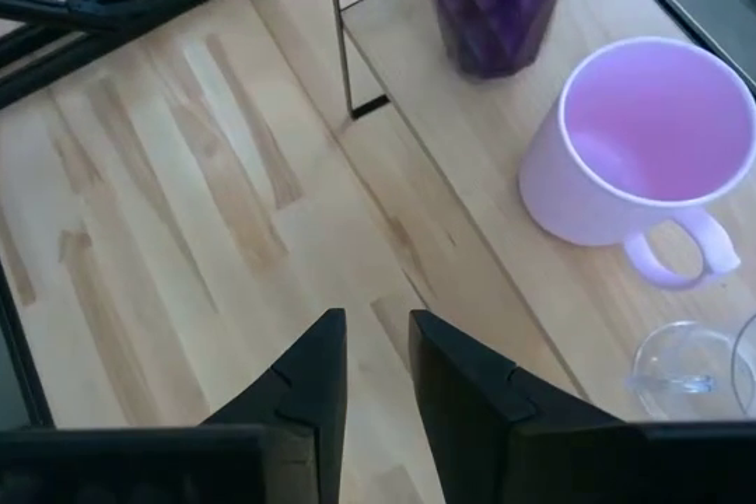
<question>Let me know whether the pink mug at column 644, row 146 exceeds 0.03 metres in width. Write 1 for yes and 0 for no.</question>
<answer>1</answer>
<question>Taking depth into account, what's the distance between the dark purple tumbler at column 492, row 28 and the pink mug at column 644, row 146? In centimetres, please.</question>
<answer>~11.0 centimetres</answer>
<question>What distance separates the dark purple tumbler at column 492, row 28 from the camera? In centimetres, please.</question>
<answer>~26.1 centimetres</answer>
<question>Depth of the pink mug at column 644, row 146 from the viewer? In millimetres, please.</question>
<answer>~258 millimetres</answer>
